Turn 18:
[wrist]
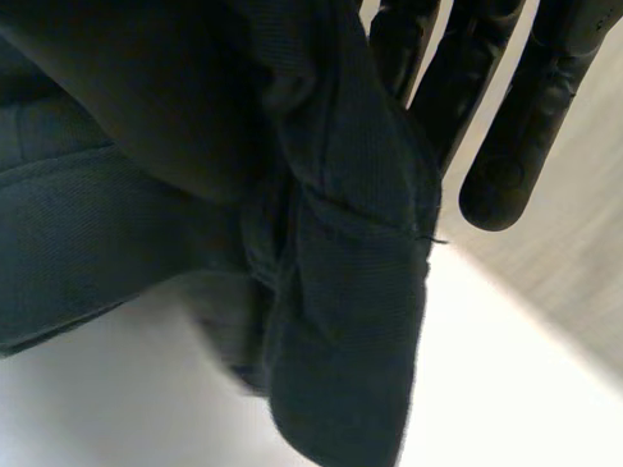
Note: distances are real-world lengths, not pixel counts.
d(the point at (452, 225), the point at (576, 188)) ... 16.9 centimeters
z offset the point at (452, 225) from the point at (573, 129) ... 11.2 centimeters
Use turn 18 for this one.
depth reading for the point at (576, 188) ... 58.1 centimeters
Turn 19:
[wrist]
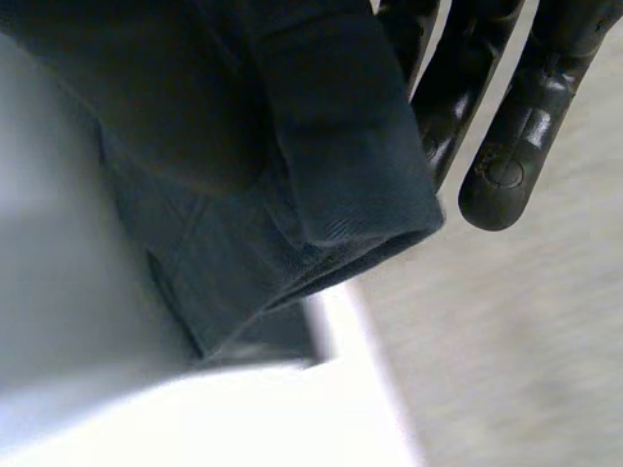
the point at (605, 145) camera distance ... 47.0 centimeters
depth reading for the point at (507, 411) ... 50.6 centimeters
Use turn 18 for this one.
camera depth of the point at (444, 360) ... 41.4 centimeters
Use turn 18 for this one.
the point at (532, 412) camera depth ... 40.8 centimeters
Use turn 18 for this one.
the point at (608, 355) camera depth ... 56.4 centimeters
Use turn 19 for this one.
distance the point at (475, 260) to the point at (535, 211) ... 7.7 centimeters
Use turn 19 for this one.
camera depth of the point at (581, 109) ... 47.7 centimeters
